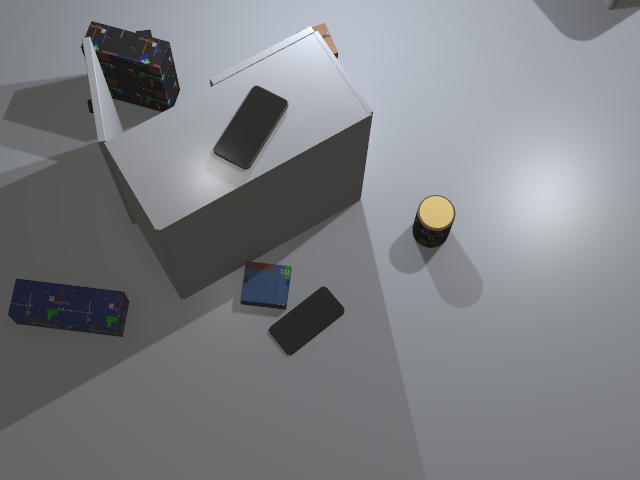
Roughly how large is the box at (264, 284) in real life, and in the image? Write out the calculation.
Physical size ≈ 8.8 cm
Endpoints: (243, 282), (288, 287)
Size in the image = sqrt((288 - 243)^2 + (287 - 282)^2) = 45 px
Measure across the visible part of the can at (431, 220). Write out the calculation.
Physical size ≈ 6.9 cm
Endpoints: (416, 215), (450, 227)
Size in the image = sqrt((450 - 416)^2 + (227 - 215)^2) = 36 px
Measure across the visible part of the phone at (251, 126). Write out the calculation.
Physical size ≈ 6.9 cm
Endpoints: (234, 116), (268, 137)
Size in the image = sqrt((268 - 234)^2 + (137 - 116)^2) = 40 px
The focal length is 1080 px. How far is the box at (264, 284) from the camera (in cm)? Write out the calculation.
Distance = focal length * physical size / size in the image = 1080 * 8.8 / 45 = 211.2 cm
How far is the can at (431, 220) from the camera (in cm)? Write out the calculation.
Distance = focal length * physical size / size in the image = 1080 * 6.9 / 36 = 207.0 cm
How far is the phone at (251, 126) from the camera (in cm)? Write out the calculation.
Distance = focal length * physical size / size in the image = 1080 * 6.9 / 40 = 186.3 cm
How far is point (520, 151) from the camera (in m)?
2.263
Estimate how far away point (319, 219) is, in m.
2.181
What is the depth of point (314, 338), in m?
2.121
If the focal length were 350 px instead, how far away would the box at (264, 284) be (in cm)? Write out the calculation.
Distance = focal length * physical size / size in the image = 350 * 8.8 / 45 = 68.4 cm
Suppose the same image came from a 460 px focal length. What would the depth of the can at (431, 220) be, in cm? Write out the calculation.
Distance = focal length * physical size / size in the image = 460 * 6.9 / 36 = 88.2 cm
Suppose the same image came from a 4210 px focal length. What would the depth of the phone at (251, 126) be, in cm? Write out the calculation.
Distance = focal length * physical size / size in the image = 4210 * 6.9 / 40 = 726.2 cm
